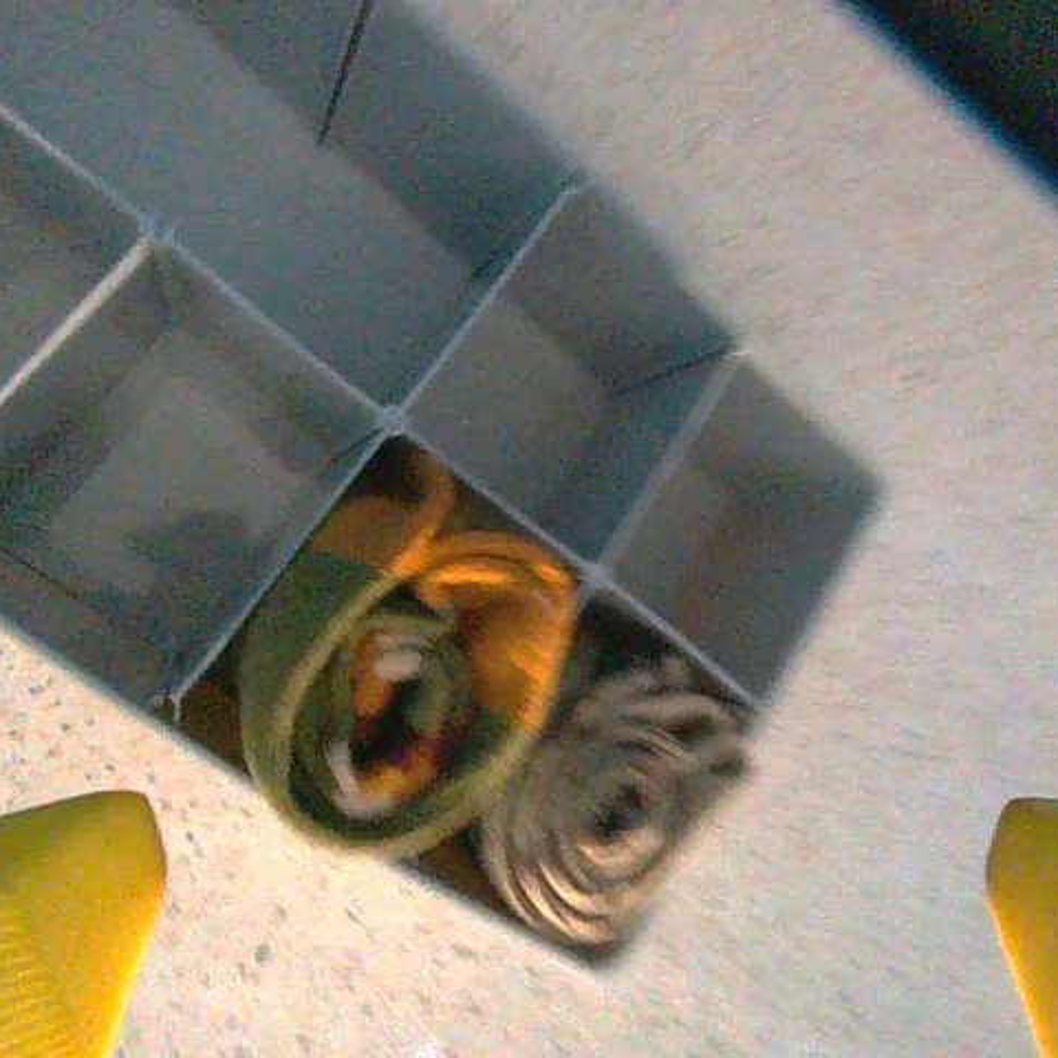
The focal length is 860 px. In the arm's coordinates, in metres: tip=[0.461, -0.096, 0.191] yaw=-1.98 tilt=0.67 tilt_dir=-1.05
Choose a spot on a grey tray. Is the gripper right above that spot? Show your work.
Grey tray: pixel (781, 474)
Where the gripper would land: (383, 714)
Offset right in the picture: about 0.137 m
Offset up in the picture: about 0.062 m
Picture right, in the arm's axes = (cos(yaw), sin(yaw)) = (cos(-1.98), sin(-1.98)) = (-0.398, -0.917)
Picture up, in the arm's axes = (-sin(yaw), cos(yaw)) = (0.917, -0.398)
Move = offset right * picture right + offset up * picture up = 0.137 * (-0.398, -0.917) + 0.062 * (0.917, -0.398) = (0.002, -0.150) m
New position = tip + move = (0.461, -0.096) + (0.002, -0.150) = (0.463, -0.246) m
Distance to move = sqrt(0.002^2 + (-0.150)^2) = 0.150 m
Lined up (within 0.02 m)? 0.150 >= 0.02, so no
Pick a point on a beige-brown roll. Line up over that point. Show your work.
Beige-brown roll: pixel (616, 805)
Where the gripper would land: (383, 714)
Offset right in the picture: about 0.054 m
Offset up in the picture: about -0.024 m
Picture right, in the arm's axes = (cos(yaw), sin(yaw)) = (cos(-1.98), sin(-1.98)) = (-0.398, -0.917)
Picture up, in the arm's axes = (-sin(yaw), cos(yaw)) = (0.917, -0.398)
Move = offset right * picture right + offset up * picture up = 0.054 * (-0.398, -0.917) + (-0.024) * (0.917, -0.398) = (-0.043, -0.040) m
New position = tip + move = (0.461, -0.096) + (-0.043, -0.040) = (0.418, -0.136) m
Distance to move = sqrt((-0.043)^2 + (-0.040)^2) = 0.059 m
Lined up already (within 0.02 m)? 0.059 >= 0.02, so no
